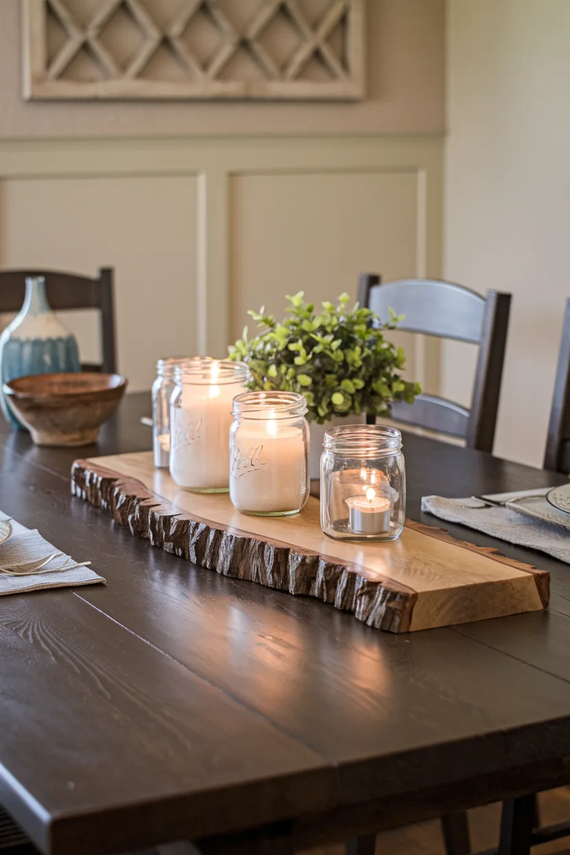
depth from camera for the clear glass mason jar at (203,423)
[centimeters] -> Approximately 203 centimetres.
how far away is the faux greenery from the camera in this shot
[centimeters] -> About 214 centimetres from the camera.
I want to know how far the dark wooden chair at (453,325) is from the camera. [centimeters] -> Approximately 283 centimetres.
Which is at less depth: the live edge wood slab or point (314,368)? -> The live edge wood slab, I think.
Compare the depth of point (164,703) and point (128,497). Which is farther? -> Farther: point (128,497)
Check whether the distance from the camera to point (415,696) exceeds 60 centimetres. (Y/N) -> Y
